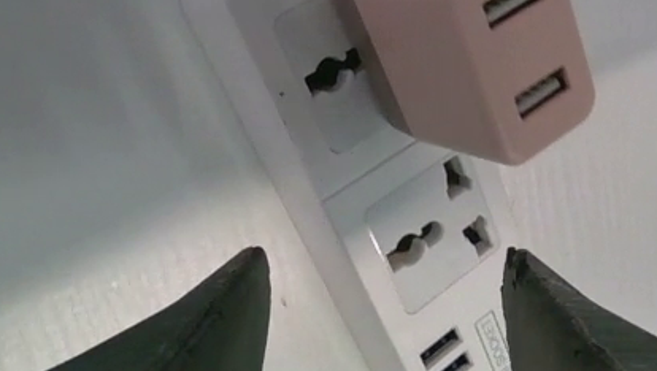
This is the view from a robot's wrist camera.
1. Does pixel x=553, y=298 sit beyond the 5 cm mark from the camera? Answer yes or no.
yes
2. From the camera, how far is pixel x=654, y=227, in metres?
Its depth is about 0.263 m.
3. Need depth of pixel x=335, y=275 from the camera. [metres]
I'd say 0.186 m.
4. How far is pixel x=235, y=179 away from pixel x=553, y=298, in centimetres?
About 9.7 cm.
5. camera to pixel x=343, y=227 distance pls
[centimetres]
16.3 cm from the camera.
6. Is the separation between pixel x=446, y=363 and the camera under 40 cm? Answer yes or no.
yes
